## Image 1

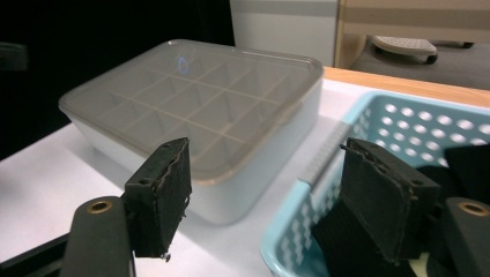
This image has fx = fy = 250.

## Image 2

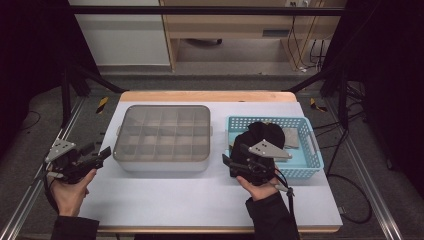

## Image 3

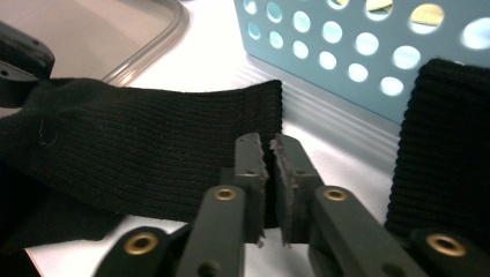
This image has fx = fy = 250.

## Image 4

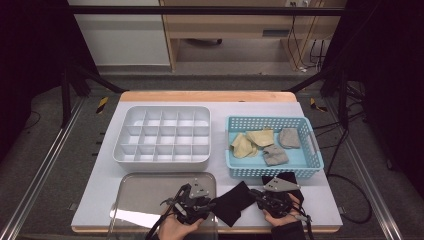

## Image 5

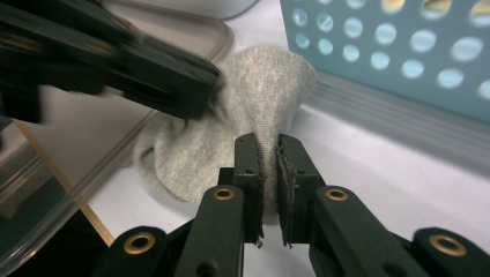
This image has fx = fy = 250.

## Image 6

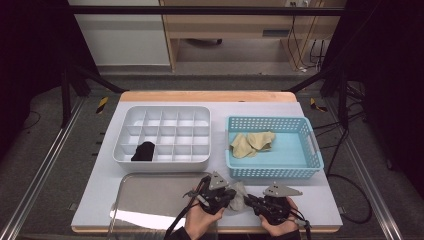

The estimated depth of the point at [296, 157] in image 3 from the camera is 7.9 cm.
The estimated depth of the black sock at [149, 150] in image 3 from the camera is 10.2 cm.
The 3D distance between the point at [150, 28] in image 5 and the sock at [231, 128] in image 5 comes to 19.8 cm.
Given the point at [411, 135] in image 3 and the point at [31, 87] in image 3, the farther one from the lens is the point at [31, 87] in image 3.
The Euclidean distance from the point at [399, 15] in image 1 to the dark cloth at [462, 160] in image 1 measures 127.7 cm.
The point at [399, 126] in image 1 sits 25.7 cm from the camera.
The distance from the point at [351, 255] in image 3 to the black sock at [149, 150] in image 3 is 8.2 cm.
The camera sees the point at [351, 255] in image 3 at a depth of 4.8 cm.
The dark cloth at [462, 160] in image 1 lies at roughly 21.7 cm from the camera.
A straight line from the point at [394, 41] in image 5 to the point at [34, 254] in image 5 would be 21.3 cm long.
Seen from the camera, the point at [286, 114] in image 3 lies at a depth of 12.8 cm.
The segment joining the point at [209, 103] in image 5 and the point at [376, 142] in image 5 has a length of 8.4 cm.
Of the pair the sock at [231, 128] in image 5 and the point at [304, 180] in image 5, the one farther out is the sock at [231, 128] in image 5.
